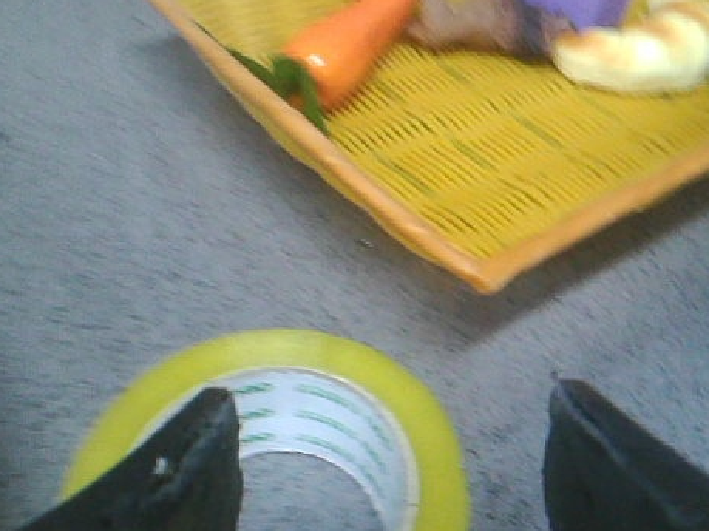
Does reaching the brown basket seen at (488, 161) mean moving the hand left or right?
right
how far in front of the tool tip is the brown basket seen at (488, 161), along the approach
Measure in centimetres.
29.7 centimetres
